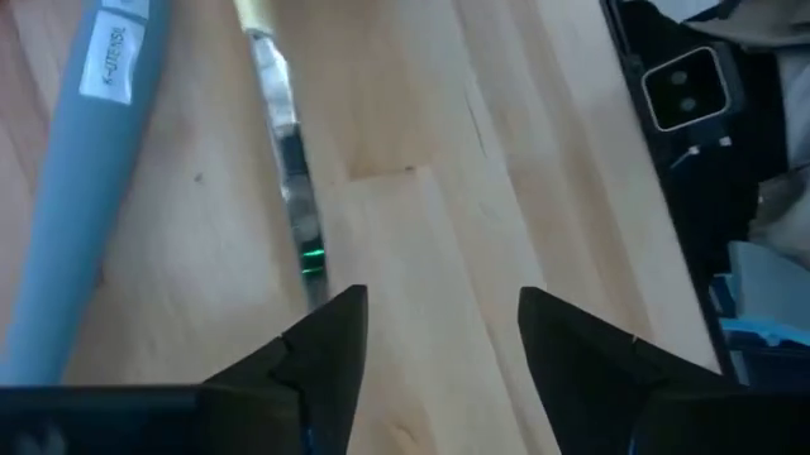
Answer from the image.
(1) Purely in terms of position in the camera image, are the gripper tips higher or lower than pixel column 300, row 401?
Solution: higher
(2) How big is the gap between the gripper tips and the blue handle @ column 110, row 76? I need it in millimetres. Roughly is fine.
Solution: 117
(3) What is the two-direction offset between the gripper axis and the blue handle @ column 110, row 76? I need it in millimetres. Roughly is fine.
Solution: 97 left, 57 up
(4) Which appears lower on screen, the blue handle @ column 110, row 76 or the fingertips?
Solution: the fingertips
